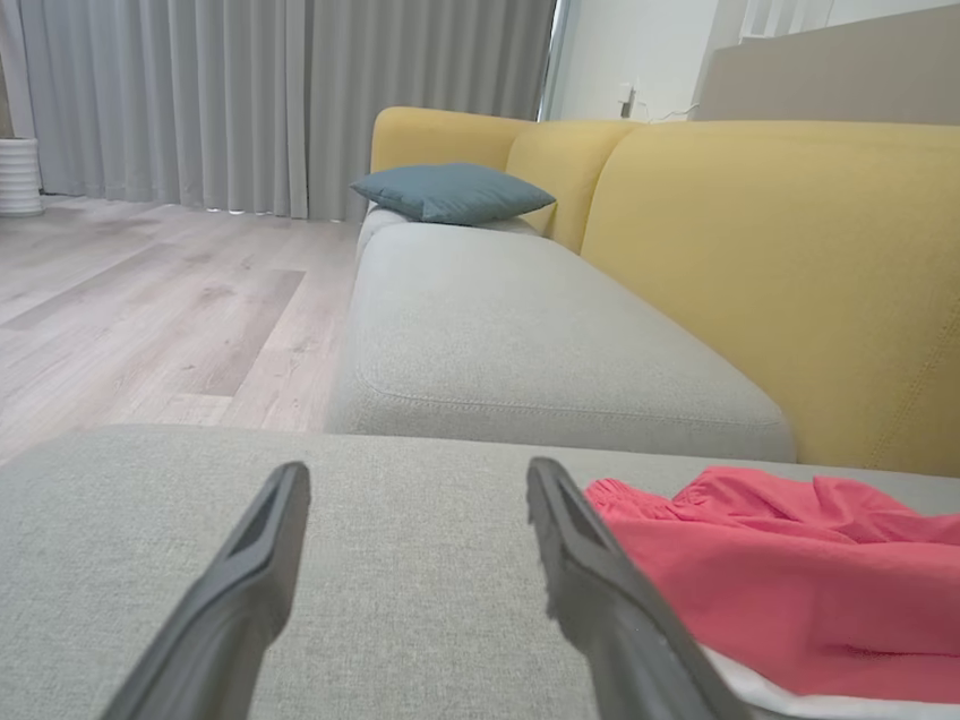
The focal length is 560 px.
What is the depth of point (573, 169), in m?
1.64
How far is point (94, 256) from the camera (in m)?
2.22
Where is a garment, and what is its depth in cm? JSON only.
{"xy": [859, 605], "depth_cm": 24.3}
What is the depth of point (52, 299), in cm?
173.0
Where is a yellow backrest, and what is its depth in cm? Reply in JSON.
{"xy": [894, 262], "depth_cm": 58.9}
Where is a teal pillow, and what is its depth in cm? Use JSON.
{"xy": [442, 194], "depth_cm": 158.4}
